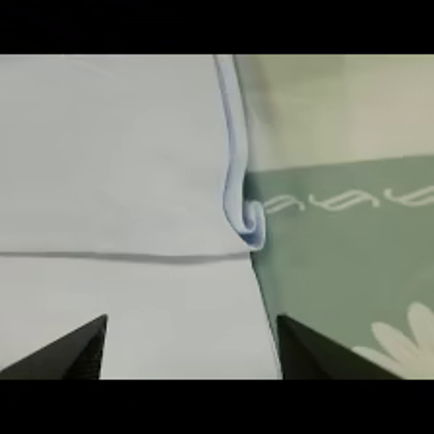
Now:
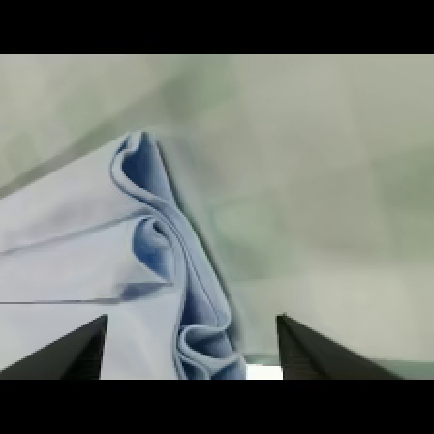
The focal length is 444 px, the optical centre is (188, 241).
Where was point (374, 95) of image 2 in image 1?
out of view
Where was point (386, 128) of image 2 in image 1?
out of view
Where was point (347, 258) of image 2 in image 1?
out of view
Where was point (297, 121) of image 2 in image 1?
out of view
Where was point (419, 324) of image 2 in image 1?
out of view
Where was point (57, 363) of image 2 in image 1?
on the gripper
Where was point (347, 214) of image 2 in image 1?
out of view
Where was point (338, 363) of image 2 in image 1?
on the gripper
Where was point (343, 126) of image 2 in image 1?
out of view
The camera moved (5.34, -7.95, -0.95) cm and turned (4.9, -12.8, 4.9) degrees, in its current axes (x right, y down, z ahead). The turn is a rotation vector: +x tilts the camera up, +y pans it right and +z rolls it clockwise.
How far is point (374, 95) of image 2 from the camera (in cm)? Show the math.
Same point in image 1: out of view, so can't triangulate
Depth by eye ≈ 15.2 cm
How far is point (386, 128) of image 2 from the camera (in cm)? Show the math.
Same point in image 1: out of view, so can't triangulate
Depth by eye ≈ 15.4 cm
